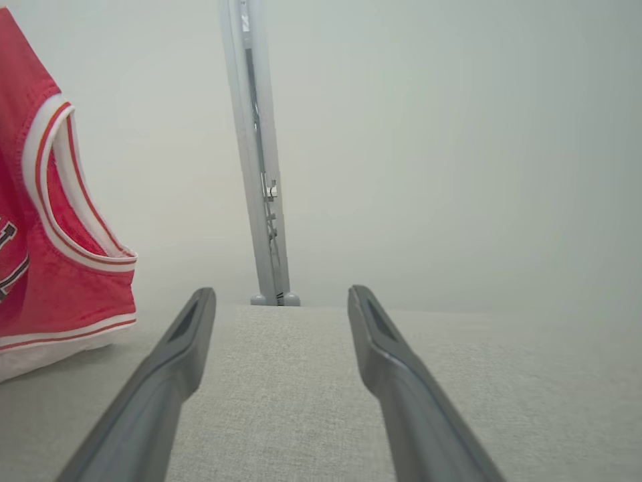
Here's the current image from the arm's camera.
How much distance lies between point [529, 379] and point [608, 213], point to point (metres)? 0.443
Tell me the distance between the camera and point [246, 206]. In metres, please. 0.667
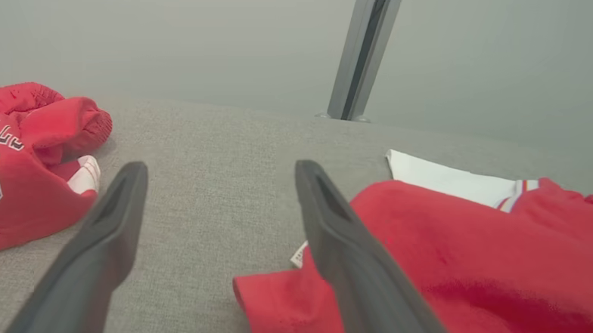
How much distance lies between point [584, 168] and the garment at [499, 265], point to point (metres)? 0.324
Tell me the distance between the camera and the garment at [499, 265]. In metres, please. 0.200
